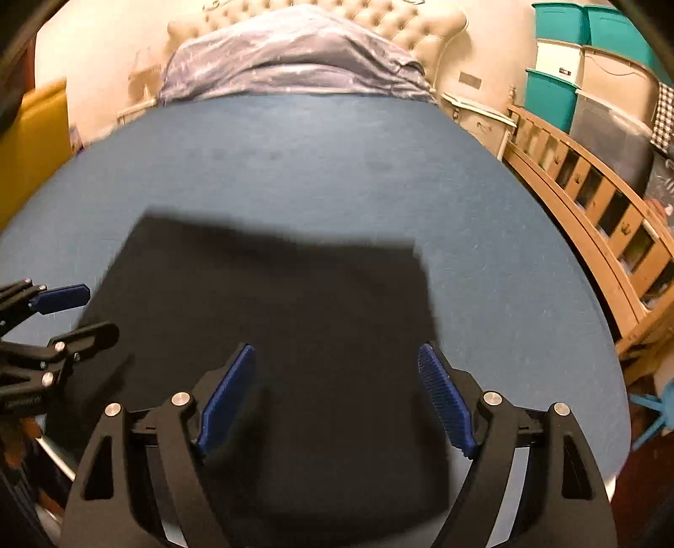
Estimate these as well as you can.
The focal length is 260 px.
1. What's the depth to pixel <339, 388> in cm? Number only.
16.6
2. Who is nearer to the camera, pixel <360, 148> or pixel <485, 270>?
pixel <485, 270>
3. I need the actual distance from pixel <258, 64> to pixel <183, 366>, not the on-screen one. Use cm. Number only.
132.2
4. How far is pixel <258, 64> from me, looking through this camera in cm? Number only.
86.7
